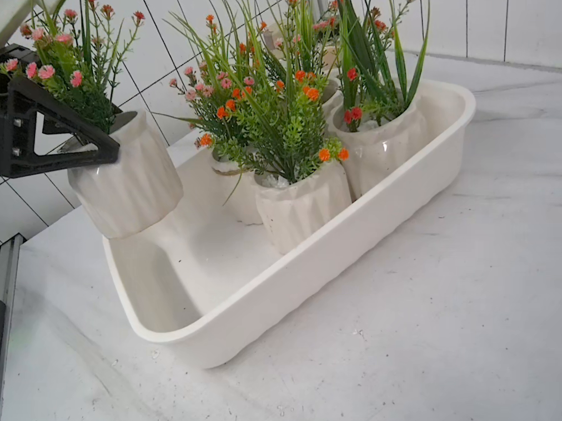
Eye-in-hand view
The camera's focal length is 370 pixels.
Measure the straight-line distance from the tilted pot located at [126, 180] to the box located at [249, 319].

6 inches

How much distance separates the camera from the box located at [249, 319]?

11 inches

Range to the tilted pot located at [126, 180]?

12 inches

